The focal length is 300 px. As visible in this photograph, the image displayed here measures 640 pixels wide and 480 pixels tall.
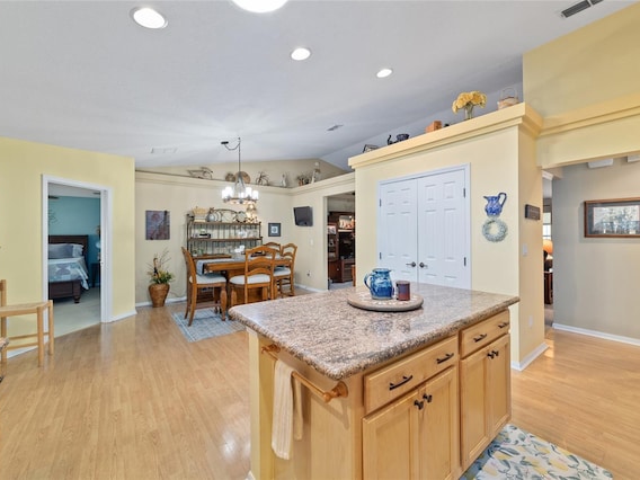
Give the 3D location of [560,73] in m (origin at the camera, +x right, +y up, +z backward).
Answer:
(2.42, 1.66, -2.90)

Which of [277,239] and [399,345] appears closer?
[399,345]

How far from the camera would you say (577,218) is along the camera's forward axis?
3.79 meters

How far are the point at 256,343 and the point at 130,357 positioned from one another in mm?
2572

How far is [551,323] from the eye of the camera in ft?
13.5

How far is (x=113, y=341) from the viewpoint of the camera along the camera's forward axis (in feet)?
12.4

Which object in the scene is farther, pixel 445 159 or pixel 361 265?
pixel 361 265

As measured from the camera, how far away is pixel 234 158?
6099 millimetres

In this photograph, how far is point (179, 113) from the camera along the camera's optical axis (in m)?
3.13

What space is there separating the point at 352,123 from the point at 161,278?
14.0ft

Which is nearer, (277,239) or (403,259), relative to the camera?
(403,259)

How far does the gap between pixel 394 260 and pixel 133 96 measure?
3.30 meters

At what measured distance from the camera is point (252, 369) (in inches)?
59.8

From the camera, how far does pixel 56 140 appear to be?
3.66m

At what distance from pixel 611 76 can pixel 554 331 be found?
9.81ft

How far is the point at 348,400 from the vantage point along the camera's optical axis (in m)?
1.02

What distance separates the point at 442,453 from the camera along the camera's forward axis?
1.34 meters

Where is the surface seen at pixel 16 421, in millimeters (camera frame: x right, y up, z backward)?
(-2093, -1260, -2186)

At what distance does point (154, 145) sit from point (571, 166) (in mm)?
5598

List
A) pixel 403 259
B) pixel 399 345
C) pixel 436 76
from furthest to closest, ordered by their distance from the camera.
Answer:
pixel 403 259
pixel 436 76
pixel 399 345

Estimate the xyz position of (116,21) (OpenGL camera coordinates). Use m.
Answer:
(-1.13, 1.22, -1.73)

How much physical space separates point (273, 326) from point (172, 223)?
541 centimetres

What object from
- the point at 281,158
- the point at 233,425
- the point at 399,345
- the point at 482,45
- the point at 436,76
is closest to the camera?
the point at 399,345
